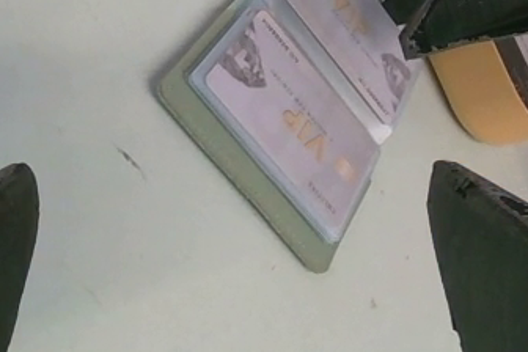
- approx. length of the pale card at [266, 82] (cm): 9.3
